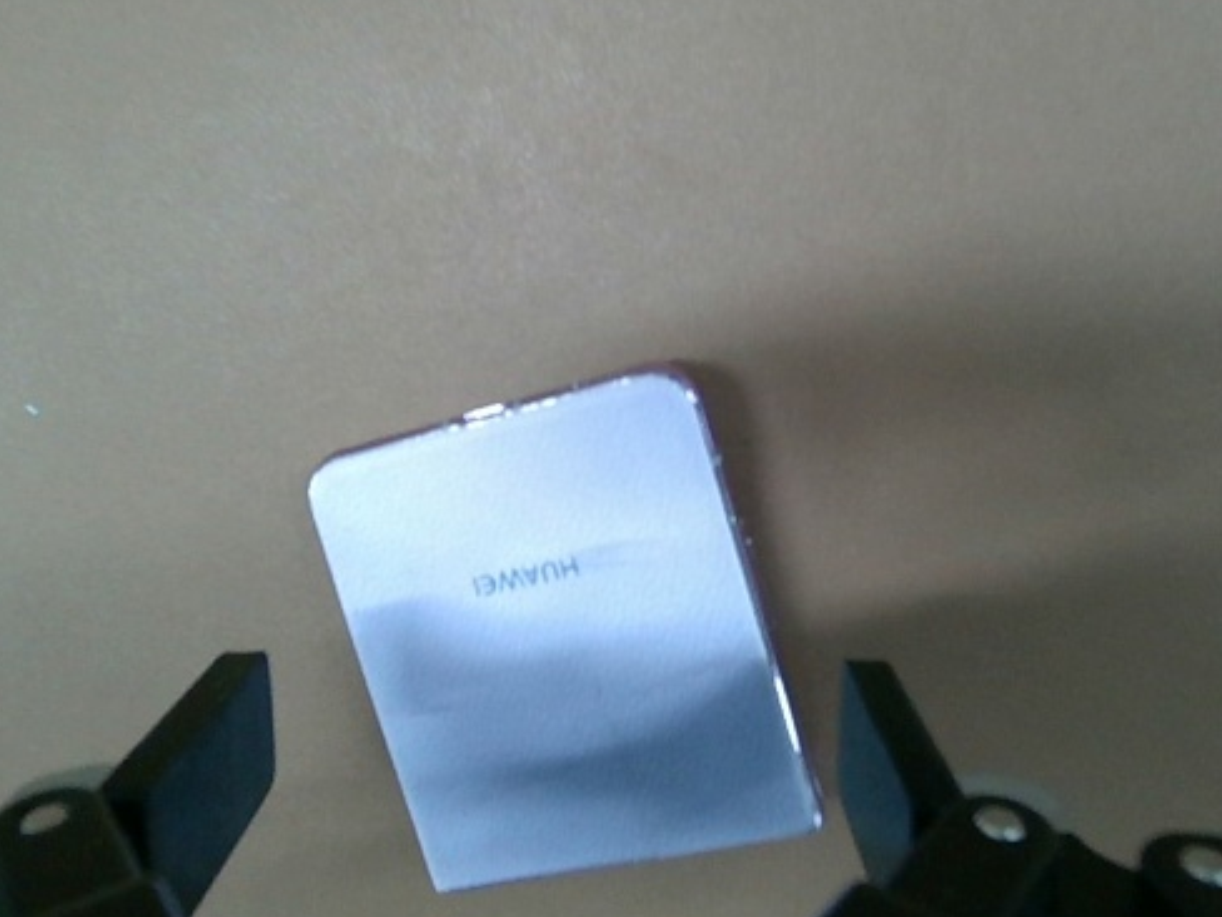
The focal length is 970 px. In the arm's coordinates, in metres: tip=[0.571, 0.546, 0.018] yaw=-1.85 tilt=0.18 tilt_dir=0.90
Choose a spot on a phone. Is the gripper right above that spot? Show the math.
Phone: at (569, 622)
Going straight down, the gripper lands at: (576, 665)
Offset right in the image ~ -0.001 m
Offset up in the image ~ 0.008 m
Image right, in the arm's axes = (cos(yaw), sin(yaw)) = (cos(-1.85), sin(-1.85)) = (-0.276, -0.961)
Image up, in the arm's axes = (-sin(yaw), cos(yaw)) = (0.961, -0.276)
Move = offset right * image right + offset up * image up = -0.001 * (-0.276, -0.961) + 0.008 * (0.961, -0.276) = (0.008, -0.001) m
New position = tip + move = (0.571, 0.546) + (0.008, -0.001) = (0.579, 0.545) m
Distance to move = sqrt(0.008**2 + (-0.001)**2) = 0.008 m
Lined up (within 0.02 m)? 0.008 < 0.02, so yes
